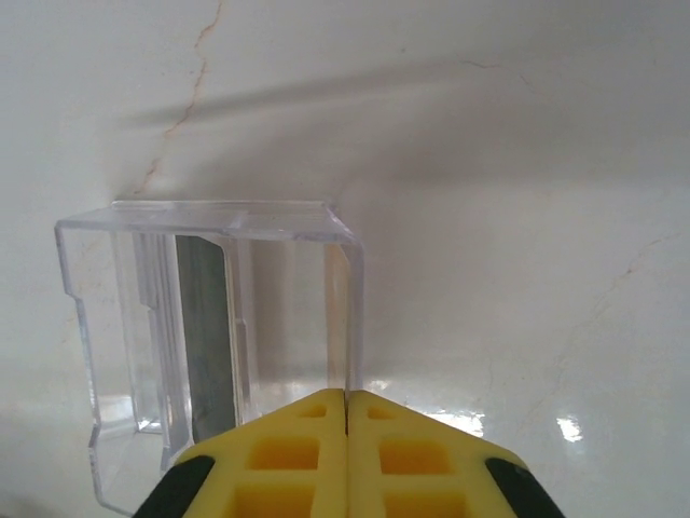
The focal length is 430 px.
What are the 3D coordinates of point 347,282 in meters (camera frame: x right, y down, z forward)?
(0.002, 0.009, 0.158)

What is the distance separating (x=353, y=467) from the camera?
6.3 cm

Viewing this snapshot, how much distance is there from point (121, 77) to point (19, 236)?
88mm

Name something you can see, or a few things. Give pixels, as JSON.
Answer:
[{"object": "clear plastic stand", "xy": [325, 325]}]

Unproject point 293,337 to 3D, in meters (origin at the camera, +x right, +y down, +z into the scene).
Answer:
(-0.020, 0.031, 0.169)

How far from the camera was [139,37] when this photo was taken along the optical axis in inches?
6.21

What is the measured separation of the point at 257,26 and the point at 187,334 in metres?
0.12

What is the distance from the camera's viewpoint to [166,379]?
178 millimetres

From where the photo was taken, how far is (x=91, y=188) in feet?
0.57

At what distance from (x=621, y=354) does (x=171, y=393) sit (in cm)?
17.5

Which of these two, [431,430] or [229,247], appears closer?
[431,430]

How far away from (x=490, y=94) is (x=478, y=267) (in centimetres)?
5.8

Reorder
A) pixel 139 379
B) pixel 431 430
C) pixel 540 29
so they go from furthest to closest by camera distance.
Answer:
pixel 139 379
pixel 540 29
pixel 431 430

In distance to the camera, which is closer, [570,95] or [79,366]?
[570,95]

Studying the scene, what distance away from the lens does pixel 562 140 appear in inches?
5.41

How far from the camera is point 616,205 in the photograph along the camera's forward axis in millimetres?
138

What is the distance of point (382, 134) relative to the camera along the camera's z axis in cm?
14.8

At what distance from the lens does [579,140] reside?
0.14m
